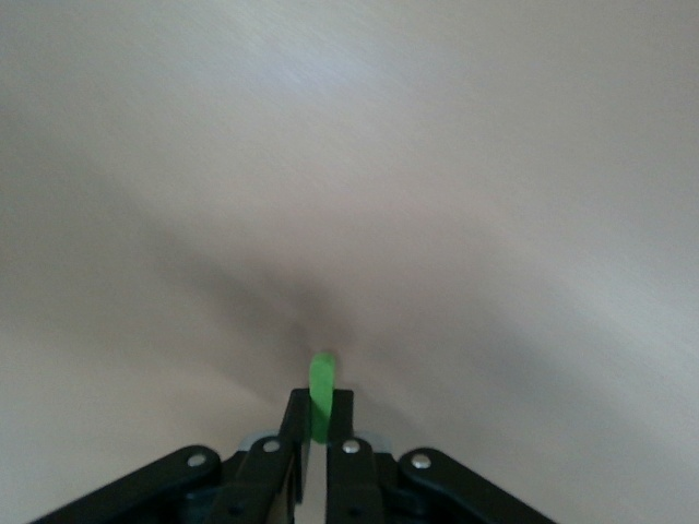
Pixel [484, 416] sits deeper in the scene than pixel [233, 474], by 6 cm.
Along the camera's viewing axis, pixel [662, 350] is 17 cm out.
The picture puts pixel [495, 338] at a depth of 17 cm.
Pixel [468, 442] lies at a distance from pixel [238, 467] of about 11 cm.
